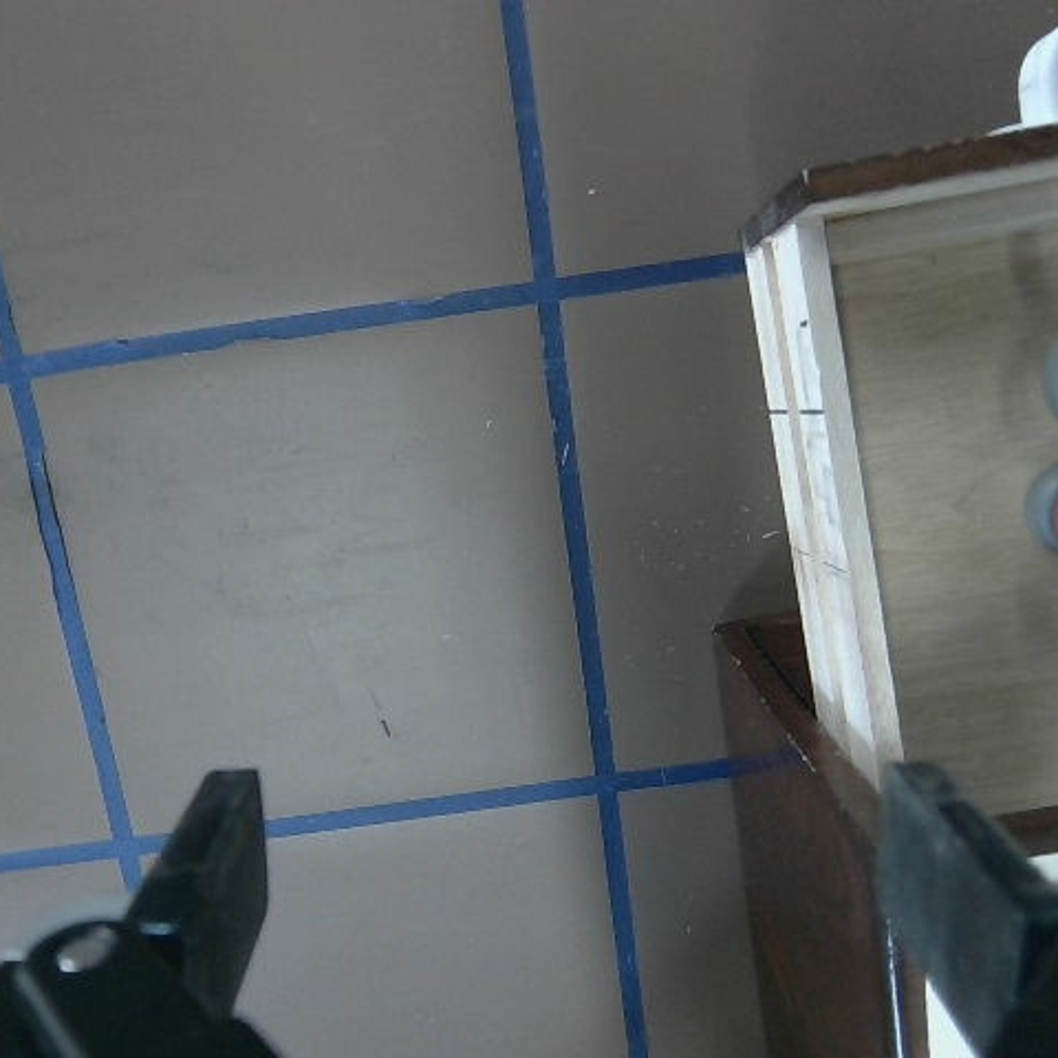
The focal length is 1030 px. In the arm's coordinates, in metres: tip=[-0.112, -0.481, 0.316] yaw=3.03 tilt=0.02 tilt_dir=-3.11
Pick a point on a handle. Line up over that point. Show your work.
Handle: at (1045, 109)
Where the gripper would land: (522, 473)
Gap right in the image ≈ 0.151 m
Gap up in the image ≈ 0.127 m
Image right, in the arm's axes = (cos(yaw), sin(yaw)) = (cos(3.03), sin(3.03)) = (-0.994, 0.111)
Image up, in the arm's axes = (-sin(yaw), cos(yaw)) = (-0.111, -0.994)
Move = gap right * image right + gap up * image up = 0.151 * (-0.994, 0.111) + 0.127 * (-0.111, -0.994) = (-0.164, -0.109) m
Goal = tip + move = (-0.112, -0.481) + (-0.164, -0.109) = (-0.276, -0.590) m
Distance to move = sqrt((-0.164)^2 + (-0.109)^2) = 0.197 m
Already lined up (within 0.02 m)? 0.197 >= 0.02, so no
